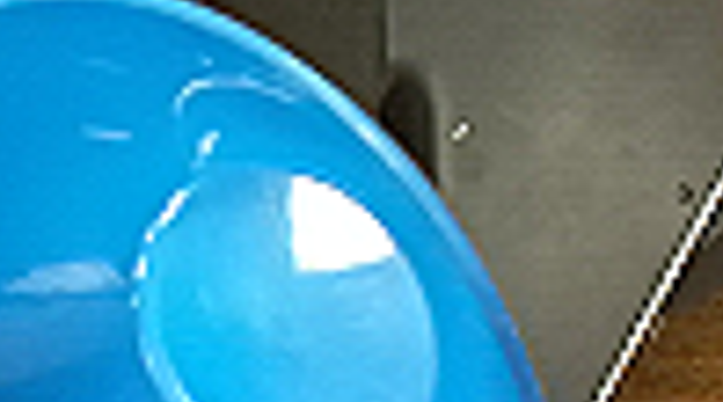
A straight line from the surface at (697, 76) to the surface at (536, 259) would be 14 centimetres long.
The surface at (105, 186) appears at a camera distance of 19 centimetres.
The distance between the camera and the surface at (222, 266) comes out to 19 centimetres.
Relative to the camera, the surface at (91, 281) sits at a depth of 19 centimetres.
